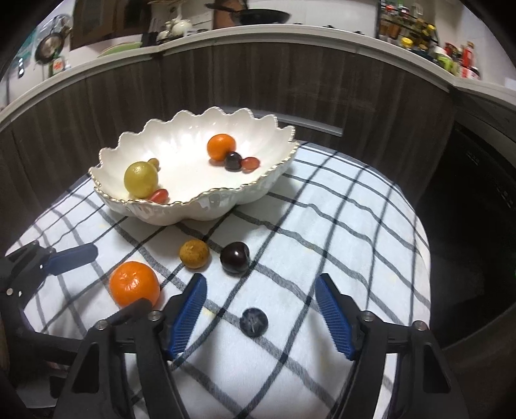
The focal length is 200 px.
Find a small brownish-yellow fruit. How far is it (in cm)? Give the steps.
Position in the image: (194, 253)
Edge pixels: (186, 241), (202, 266)
Apparent span = sqrt((202 - 186)^2 + (266 - 241)^2) = 30 px
Physical span ≈ 2.6 cm
Depth = focal length * physical span / apparent span = 200 * 2.6 / 30 = 17.3 cm
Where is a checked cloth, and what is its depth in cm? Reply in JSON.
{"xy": [332, 216], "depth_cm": 22.8}
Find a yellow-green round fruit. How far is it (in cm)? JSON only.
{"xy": [140, 178], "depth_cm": 20.4}
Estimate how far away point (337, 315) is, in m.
0.082
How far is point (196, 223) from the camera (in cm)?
21.5
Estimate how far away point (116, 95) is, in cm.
61.2
